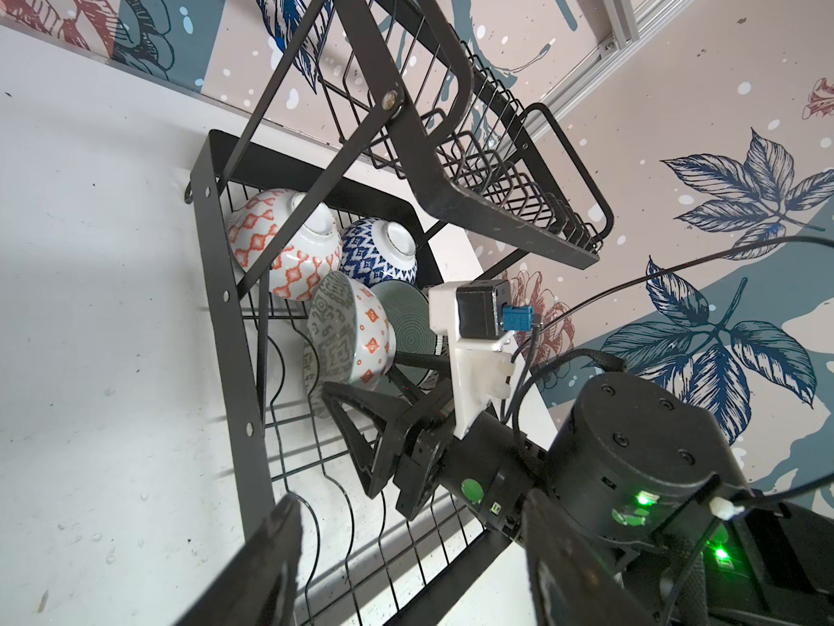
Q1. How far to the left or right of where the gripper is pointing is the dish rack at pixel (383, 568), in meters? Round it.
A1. left 0.02

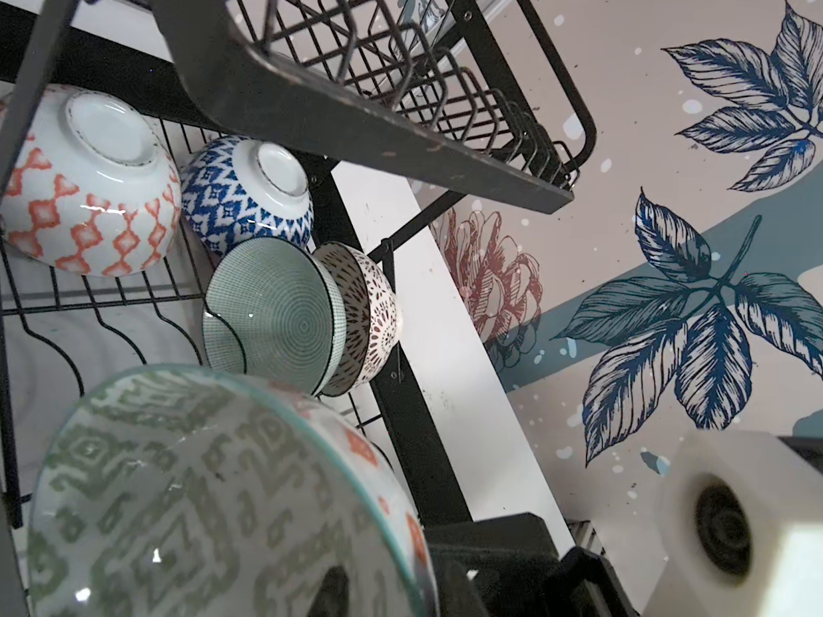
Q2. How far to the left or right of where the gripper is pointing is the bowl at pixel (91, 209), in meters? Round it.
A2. left 0.16

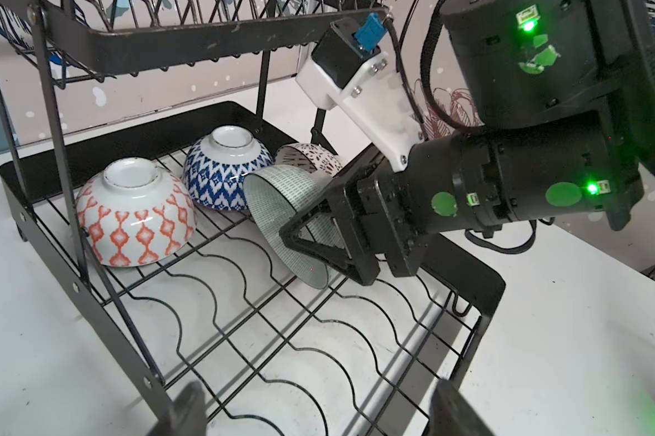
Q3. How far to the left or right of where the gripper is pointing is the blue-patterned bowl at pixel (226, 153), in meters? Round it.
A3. left 0.10

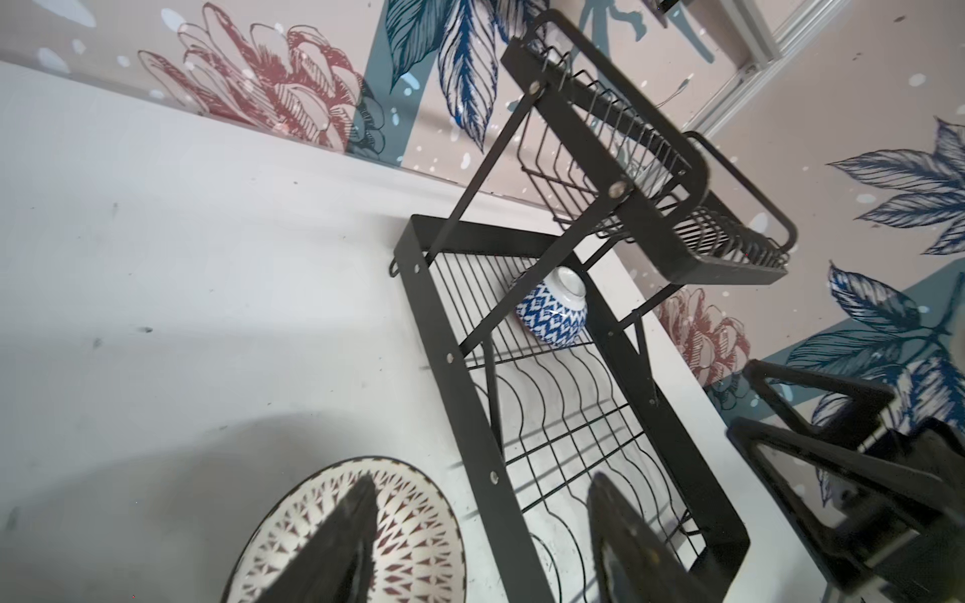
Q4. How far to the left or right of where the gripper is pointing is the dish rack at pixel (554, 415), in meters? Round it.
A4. right 0.08

